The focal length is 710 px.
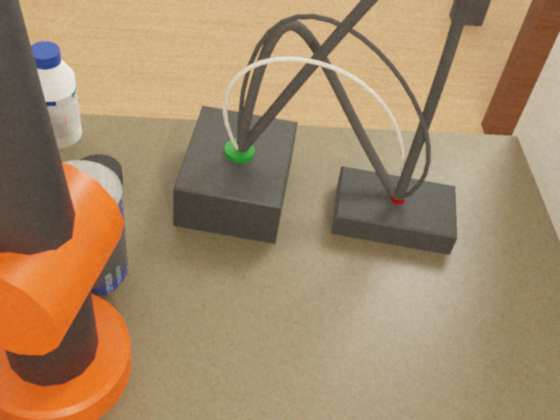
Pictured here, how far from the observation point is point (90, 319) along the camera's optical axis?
1.734 feet

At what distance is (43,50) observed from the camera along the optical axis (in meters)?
0.699

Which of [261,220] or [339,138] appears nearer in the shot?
[261,220]

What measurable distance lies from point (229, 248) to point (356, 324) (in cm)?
14.4

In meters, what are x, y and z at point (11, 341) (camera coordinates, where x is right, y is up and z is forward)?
(-0.177, -0.087, 0.467)

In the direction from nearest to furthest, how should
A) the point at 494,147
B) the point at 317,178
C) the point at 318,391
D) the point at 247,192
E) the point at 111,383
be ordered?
1. the point at 111,383
2. the point at 318,391
3. the point at 247,192
4. the point at 317,178
5. the point at 494,147

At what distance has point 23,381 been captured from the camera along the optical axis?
21.34 inches

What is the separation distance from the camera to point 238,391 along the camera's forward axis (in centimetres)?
59.4

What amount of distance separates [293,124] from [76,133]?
0.235m

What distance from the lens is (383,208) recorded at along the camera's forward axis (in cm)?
71.4

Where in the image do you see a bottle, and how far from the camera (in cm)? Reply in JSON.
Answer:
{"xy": [59, 93], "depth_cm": 71.3}

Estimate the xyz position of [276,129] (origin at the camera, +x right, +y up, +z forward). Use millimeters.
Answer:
(-3, 84, 738)

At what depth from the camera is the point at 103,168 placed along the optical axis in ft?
1.964

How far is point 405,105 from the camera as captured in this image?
2.239 m

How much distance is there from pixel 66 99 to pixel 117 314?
0.253 m

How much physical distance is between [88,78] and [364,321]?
5.648ft

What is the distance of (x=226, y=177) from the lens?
68.3 centimetres

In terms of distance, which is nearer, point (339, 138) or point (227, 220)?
point (227, 220)
